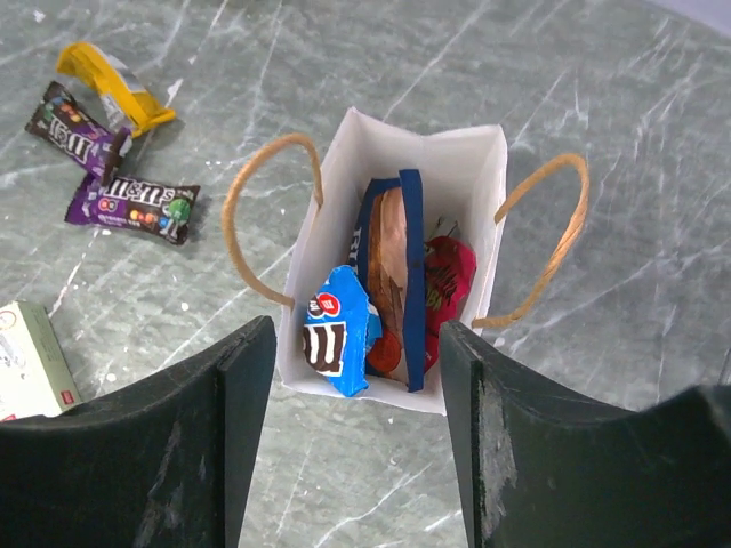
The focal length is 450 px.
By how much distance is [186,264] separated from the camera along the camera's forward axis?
0.436 metres

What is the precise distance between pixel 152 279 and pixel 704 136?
56.3 cm

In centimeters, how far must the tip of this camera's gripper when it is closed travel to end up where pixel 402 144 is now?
13.6

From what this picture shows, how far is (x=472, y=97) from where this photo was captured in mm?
455

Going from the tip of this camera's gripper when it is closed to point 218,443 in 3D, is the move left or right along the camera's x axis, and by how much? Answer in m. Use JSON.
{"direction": "left", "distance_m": 0.029}

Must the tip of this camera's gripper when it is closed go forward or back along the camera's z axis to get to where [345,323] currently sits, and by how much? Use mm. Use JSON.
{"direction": "forward", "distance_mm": 72}

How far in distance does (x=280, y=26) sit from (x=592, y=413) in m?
0.508

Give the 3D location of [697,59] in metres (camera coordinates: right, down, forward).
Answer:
(0.331, -0.216, 0.455)

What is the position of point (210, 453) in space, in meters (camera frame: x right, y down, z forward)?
(-0.033, 0.036, 0.089)

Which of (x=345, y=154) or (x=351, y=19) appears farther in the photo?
(x=351, y=19)

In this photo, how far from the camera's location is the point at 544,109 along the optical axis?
0.451 m

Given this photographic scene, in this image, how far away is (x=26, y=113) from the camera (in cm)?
46.5

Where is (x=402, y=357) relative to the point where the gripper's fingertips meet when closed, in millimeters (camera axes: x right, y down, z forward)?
(21, 39, 137)

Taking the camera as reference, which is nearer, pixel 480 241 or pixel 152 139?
pixel 480 241

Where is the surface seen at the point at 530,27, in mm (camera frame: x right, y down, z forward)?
(163, -254, 465)

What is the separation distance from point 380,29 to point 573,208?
27.1cm

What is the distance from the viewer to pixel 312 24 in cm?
47.2

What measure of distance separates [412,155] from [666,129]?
0.334m

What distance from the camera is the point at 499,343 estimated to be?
41.7 centimetres

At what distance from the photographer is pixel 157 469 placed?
66mm

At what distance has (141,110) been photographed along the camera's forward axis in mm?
432

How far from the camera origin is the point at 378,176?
0.296 m

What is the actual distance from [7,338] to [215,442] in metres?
0.419

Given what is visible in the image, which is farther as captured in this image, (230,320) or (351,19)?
(351,19)

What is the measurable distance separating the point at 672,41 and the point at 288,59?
0.398 m

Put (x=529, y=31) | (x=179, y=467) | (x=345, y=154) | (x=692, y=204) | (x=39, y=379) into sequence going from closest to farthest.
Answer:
1. (x=179, y=467)
2. (x=345, y=154)
3. (x=39, y=379)
4. (x=692, y=204)
5. (x=529, y=31)

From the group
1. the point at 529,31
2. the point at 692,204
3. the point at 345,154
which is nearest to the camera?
the point at 345,154
